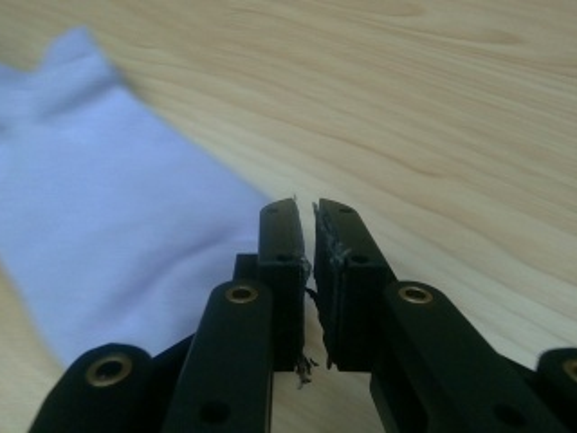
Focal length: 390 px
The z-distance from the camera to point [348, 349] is 7.9 centimeters.
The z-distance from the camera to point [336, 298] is 7.8 centimeters.
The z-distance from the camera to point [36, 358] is 12.9 centimeters.
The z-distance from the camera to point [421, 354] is 5.8 centimeters.
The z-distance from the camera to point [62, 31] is 21.2 centimeters.
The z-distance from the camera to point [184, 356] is 6.7 centimeters.
